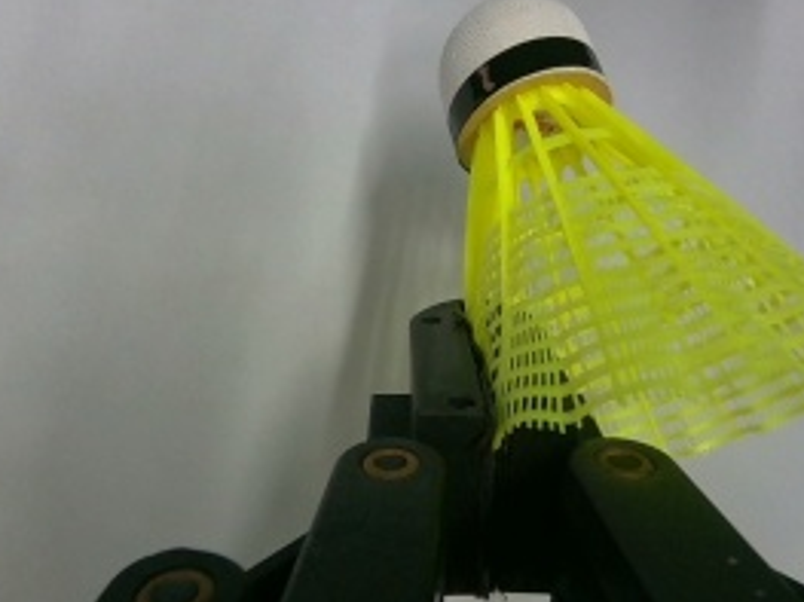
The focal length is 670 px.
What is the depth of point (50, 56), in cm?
14.3
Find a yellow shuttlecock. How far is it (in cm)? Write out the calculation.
Position in the image: (664, 328)
Opposite edges: (496, 400), (704, 181)
Size in pixels = √((704 - 496)² + (400 - 181)²) = 302 px
Real size ≈ 4.0 cm
Depth = focal length × real size / size in pixels = 670 × 4.0 / 302 = 8.9 cm
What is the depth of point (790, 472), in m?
0.148
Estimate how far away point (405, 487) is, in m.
0.071
